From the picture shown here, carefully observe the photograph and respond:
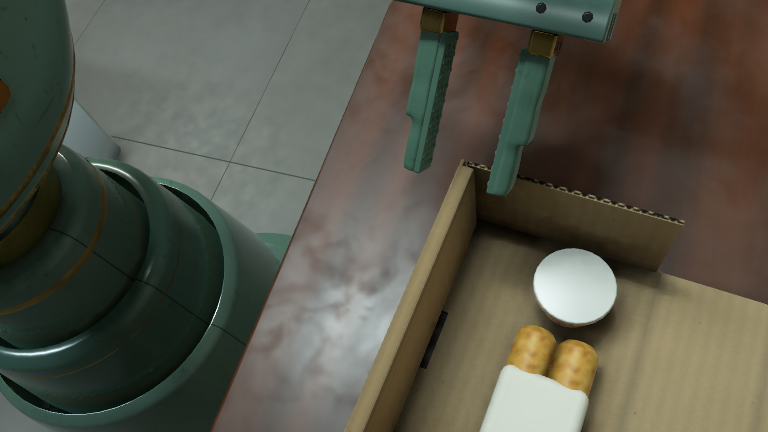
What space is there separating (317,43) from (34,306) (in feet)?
3.811

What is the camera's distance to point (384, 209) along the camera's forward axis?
0.431m

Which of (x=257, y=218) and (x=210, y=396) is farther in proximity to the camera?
(x=257, y=218)

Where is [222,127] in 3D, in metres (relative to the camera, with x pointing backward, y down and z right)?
(-1.516, -0.210, -0.384)

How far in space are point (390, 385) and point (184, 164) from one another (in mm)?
1266

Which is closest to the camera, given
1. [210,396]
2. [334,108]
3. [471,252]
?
[471,252]

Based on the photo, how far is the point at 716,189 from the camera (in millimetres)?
403

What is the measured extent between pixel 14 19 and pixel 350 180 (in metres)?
0.229

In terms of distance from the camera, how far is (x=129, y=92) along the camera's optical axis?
161.3 centimetres

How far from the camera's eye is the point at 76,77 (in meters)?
1.665

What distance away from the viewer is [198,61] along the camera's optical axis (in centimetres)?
162.8

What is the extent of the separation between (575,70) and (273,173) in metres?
1.047

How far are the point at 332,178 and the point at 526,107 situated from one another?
0.572 ft

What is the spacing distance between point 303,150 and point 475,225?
1080 millimetres

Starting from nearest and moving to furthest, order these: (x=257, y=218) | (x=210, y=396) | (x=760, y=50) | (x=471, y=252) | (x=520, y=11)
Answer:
(x=520, y=11), (x=471, y=252), (x=760, y=50), (x=210, y=396), (x=257, y=218)

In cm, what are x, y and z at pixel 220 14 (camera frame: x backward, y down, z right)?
(-169.6, -53.6, -43.5)

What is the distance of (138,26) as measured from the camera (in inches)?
67.76

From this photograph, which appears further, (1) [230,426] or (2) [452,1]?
(1) [230,426]

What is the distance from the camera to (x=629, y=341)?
0.364m

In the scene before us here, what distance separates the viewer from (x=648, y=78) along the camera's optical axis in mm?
449

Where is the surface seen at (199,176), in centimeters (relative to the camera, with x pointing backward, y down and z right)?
(-145.9, -9.0, -42.2)

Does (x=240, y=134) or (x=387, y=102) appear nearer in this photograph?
(x=387, y=102)

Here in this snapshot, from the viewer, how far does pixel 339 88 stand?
1520 mm
